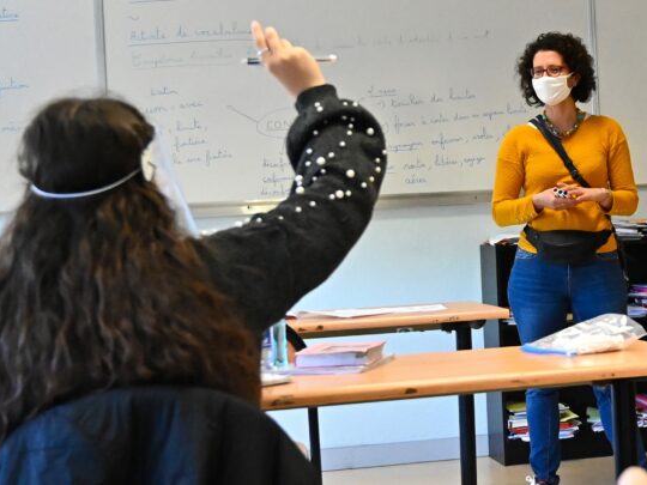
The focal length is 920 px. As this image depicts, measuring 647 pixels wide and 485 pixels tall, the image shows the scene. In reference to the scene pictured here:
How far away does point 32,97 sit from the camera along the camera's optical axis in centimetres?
374

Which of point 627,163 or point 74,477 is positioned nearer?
point 74,477

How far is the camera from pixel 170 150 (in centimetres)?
381

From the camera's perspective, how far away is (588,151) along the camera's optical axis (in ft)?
9.62

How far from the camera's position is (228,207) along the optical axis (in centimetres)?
385

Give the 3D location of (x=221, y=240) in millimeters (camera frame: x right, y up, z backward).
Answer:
(-116, 3, -1044)

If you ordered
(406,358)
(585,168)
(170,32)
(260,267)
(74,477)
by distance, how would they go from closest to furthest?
(74,477) → (260,267) → (406,358) → (585,168) → (170,32)

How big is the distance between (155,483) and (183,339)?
0.45 feet

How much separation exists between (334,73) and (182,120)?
67cm

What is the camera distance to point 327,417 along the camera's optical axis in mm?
3973

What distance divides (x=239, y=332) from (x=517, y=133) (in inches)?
86.8

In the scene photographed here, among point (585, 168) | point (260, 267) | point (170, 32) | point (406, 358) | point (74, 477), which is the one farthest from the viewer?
point (170, 32)

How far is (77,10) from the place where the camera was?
375 centimetres

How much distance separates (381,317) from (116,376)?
1964mm

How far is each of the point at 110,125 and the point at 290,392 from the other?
0.89 m

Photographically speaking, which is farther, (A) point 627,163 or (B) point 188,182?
(B) point 188,182

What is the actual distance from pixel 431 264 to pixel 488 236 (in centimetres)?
28

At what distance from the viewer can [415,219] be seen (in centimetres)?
399

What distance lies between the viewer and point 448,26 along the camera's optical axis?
157 inches

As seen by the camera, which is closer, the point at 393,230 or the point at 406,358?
the point at 406,358

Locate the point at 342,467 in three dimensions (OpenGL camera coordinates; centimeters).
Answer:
(8, -97, -397)

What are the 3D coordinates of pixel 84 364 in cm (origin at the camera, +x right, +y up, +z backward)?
(-23, -12, -89)

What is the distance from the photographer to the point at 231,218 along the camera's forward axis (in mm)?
3875
